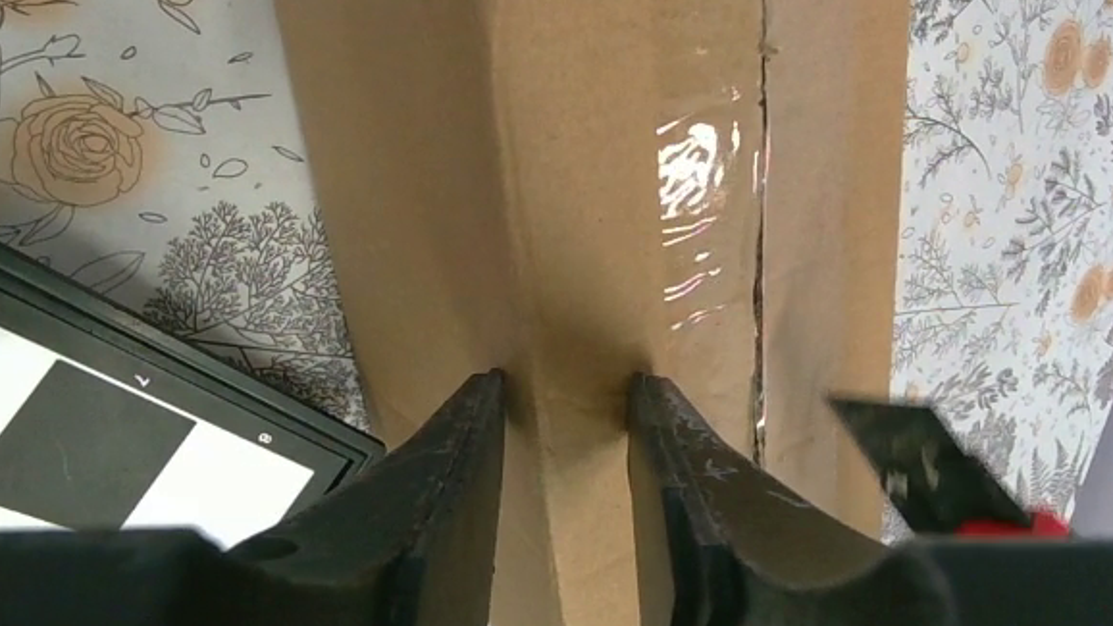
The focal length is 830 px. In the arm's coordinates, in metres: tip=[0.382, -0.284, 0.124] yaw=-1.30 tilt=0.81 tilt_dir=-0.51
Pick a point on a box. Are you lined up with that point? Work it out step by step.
Box: at (597, 26)
Going straight down, the gripper lands at: (575, 394)
Gap right in the image: about -0.002 m
Gap up in the image: about 0.064 m
Image right, in the arm's axes = (cos(yaw), sin(yaw)) = (cos(-1.30), sin(-1.30)) = (0.267, -0.964)
Image up, in the arm's axes = (-sin(yaw), cos(yaw)) = (0.964, 0.267)
Move = gap right * image right + gap up * image up = -0.002 * (0.267, -0.964) + 0.064 * (0.964, 0.267) = (0.061, 0.019) m
Goal = tip + move = (0.382, -0.284) + (0.061, 0.019) = (0.443, -0.265) m
Distance to move = sqrt(0.061^2 + 0.019^2) = 0.064 m
Lined up (within 0.02 m)? 0.064 >= 0.02, so no
